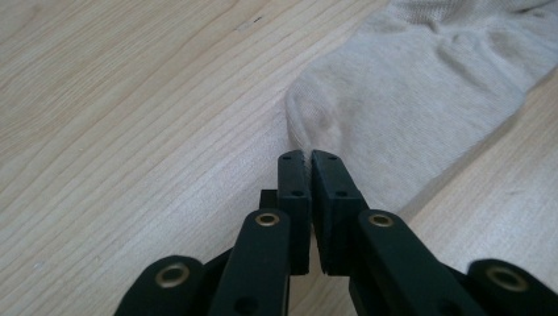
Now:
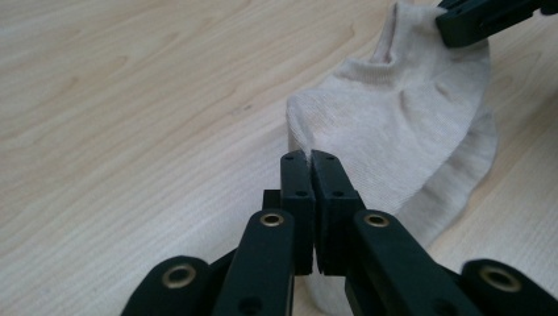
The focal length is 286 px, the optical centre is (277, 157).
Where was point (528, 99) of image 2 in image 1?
out of view
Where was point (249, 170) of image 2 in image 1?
[269, 96]
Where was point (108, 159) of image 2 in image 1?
[92, 102]
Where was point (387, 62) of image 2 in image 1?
out of view
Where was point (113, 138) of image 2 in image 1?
[95, 76]
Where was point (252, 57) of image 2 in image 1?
out of view
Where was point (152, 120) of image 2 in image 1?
[139, 48]
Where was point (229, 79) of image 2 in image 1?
out of view
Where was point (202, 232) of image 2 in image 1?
[219, 177]
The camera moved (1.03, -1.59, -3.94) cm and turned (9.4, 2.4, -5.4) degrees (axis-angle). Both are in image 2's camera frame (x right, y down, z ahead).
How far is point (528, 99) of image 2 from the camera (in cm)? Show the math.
In image 1: out of view, so can't triangulate
Depth ≈ 22.2 cm
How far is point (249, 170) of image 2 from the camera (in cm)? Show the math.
In image 1: (269, 96)
Lens distortion: small
Corrected for the turn = (269, 96) rotated by (-9.4, -2.4, 5.4) degrees = (261, 143)
Disparity in y = 143 - 170 = -27 px
Pixels from centre = 143 - 157 = -14 px
Depth = (focal length * move down - pixels from centre * move ahead) / disparity = (286 * (-1.59) - (-14) * (-3.94)) / (-27) = (-454.74 - 55.16) / (-27) = -509.9 / (-27) = 18.9 cm
